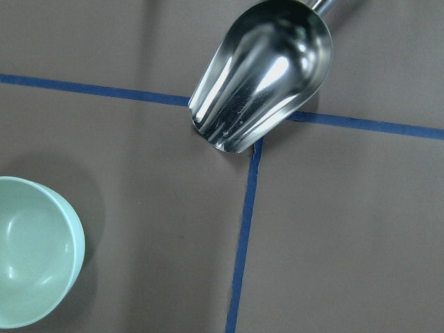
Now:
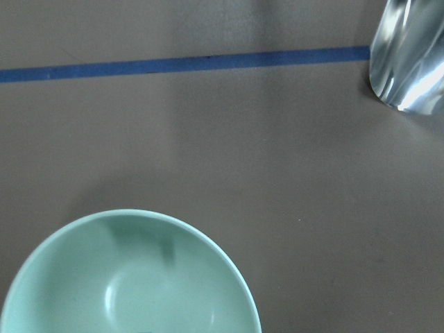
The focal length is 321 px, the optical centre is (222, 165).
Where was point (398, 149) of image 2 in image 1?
[208, 170]
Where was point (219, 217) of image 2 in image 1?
[91, 192]
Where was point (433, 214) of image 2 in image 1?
[220, 214]
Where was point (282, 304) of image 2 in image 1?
[118, 253]
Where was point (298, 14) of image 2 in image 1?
[165, 70]
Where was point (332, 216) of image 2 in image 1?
[159, 204]
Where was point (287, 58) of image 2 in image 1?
[152, 98]
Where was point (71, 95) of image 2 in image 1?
[12, 95]
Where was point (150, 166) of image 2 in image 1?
[54, 151]
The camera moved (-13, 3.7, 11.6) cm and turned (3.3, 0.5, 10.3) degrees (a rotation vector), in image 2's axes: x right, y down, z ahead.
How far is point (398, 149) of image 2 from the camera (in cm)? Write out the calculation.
In image 1: (208, 170)
Lens distortion: small
With the camera's turn undone = (208, 170) rotated by (-3.3, -0.5, -10.3) degrees = (208, 191)
Shift in x = 208 - 398 = -190 px
Pixels from centre = 208 - 222 = -14 px
Depth = (focal length * move right - pixels from centre * move ahead) / shift = (321 * (-13) - (-14) * 11.6) / (-190) = (-4173 - (-162.4)) / (-190) = -4010.6 / (-190) = 21.1 cm
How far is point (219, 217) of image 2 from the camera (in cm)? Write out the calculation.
In image 1: (91, 192)
Lens distortion: small
With the camera's turn undone = (91, 192) rotated by (-3.3, -0.5, -10.3) degrees = (95, 234)
Shift in x = 95 - 219 = -124 px
Pixels from centre = 95 - 222 = -127 px
Depth = (focal length * move right - pixels from centre * move ahead) / shift = (321 * (-13) - (-127) * 11.6) / (-124) = (-4173 - (-1473.2)) / (-124) = -2699.8 / (-124) = 21.8 cm
